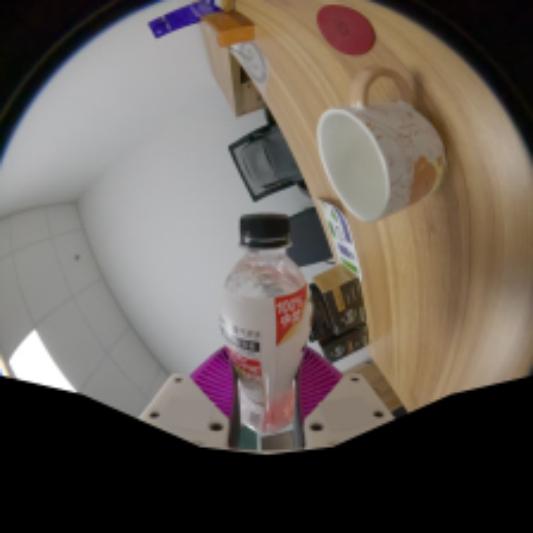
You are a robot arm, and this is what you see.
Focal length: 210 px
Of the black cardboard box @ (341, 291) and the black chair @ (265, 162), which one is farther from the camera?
The black chair
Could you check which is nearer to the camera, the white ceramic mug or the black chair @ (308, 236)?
The white ceramic mug
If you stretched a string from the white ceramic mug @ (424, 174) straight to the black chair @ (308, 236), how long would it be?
132 cm
